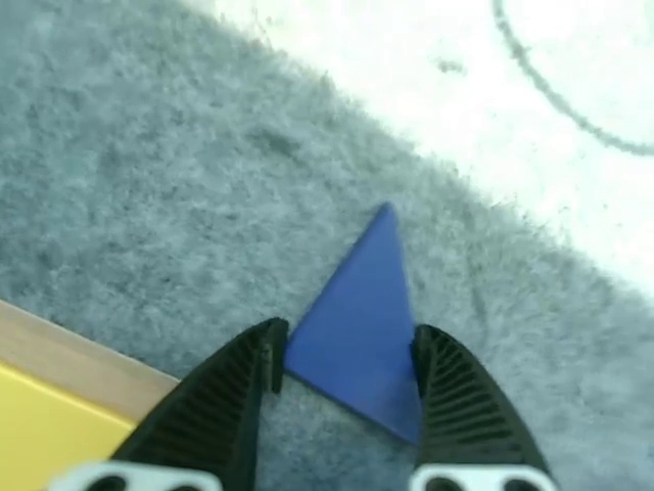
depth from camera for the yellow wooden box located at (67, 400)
Estimated at 0.107 meters.
